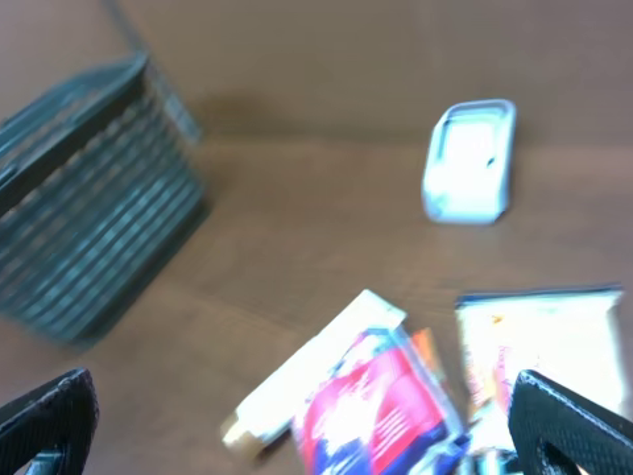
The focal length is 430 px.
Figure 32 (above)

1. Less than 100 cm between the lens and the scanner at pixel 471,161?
yes
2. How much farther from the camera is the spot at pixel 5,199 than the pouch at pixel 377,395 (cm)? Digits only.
14.5
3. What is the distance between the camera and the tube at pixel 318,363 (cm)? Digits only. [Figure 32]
44.3
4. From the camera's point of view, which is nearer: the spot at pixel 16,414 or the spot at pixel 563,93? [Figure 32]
spot at pixel 16,414
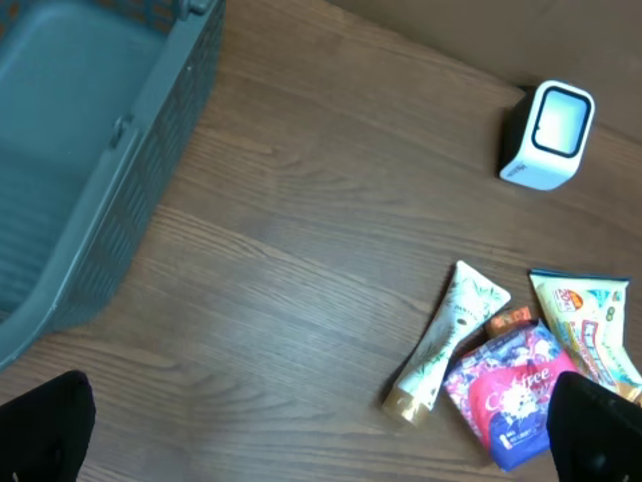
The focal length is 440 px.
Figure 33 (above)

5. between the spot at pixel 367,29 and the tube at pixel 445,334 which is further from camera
spot at pixel 367,29
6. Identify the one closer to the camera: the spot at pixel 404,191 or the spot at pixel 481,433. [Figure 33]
spot at pixel 481,433
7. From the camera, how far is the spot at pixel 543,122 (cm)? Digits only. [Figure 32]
58.1
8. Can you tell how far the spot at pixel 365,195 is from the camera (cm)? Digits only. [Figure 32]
66.3
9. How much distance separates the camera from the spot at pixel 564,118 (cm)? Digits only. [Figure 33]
57.5
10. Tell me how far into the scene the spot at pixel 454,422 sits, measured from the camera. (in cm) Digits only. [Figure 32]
32.7
